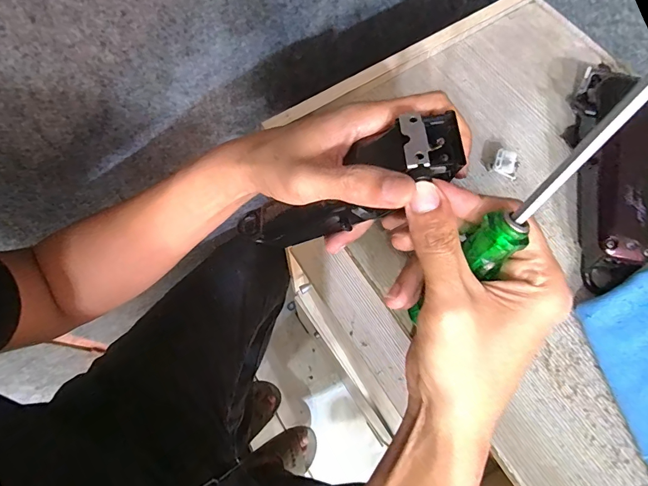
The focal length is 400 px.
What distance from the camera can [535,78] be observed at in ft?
1.172

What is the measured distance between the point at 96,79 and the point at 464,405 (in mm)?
391

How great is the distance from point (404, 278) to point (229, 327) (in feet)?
1.423

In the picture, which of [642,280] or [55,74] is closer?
[642,280]

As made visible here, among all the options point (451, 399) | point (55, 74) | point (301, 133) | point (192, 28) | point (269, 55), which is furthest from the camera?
point (269, 55)

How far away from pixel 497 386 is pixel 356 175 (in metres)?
0.131

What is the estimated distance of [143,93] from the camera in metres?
0.392

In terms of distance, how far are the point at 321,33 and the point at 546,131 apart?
0.284 m

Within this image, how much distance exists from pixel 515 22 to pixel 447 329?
13.09 inches

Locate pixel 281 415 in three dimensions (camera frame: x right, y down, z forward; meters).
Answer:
(-0.117, 0.463, 1.085)

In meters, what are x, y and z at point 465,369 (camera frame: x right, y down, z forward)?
(0.071, 0.063, 0.204)

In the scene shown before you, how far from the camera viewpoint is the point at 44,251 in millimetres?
357

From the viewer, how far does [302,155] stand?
0.240 meters

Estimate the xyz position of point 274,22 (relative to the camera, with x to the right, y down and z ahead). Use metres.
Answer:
(-0.053, -0.236, 0.412)

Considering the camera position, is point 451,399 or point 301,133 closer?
point 451,399

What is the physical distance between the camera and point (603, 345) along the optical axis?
0.262 m

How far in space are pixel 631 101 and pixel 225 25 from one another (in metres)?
0.353

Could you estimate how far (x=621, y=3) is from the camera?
37.0 cm

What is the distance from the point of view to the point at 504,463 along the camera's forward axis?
254 mm

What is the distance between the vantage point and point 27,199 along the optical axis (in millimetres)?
412

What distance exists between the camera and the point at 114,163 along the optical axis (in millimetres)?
443

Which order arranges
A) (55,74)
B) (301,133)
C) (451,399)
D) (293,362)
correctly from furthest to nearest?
(293,362), (55,74), (301,133), (451,399)

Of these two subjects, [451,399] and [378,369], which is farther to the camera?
[378,369]
